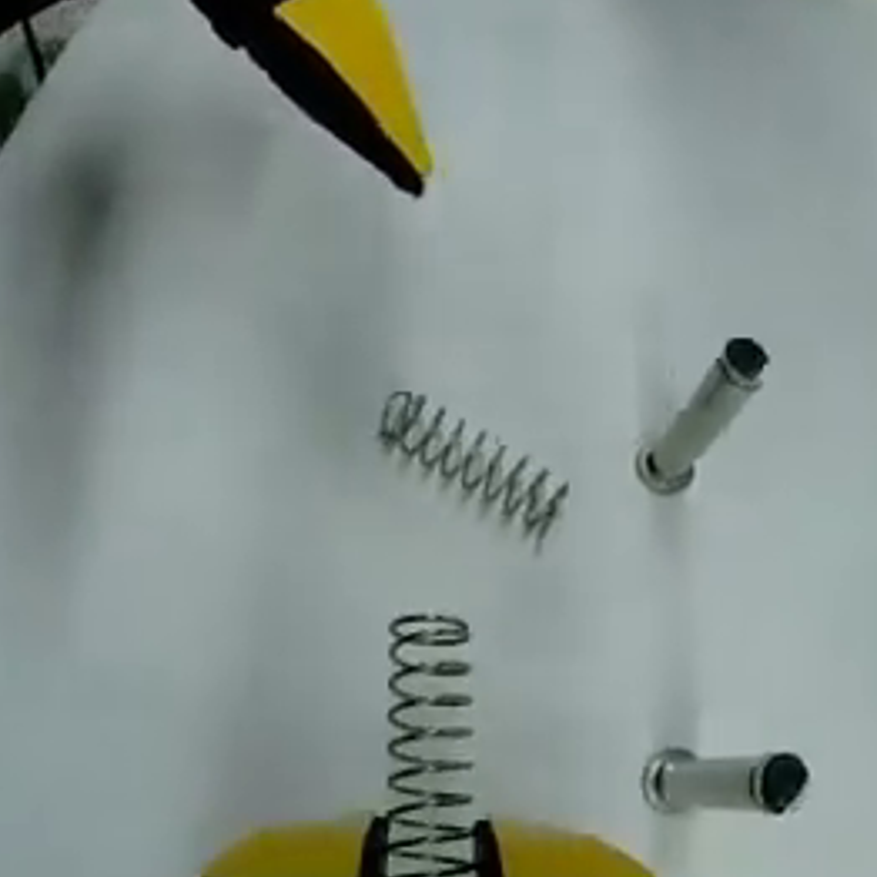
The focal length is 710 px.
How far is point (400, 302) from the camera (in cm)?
20.9
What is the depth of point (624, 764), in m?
0.165
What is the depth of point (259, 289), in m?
0.210
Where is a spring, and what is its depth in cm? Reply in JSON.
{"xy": [466, 456], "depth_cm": 19.0}
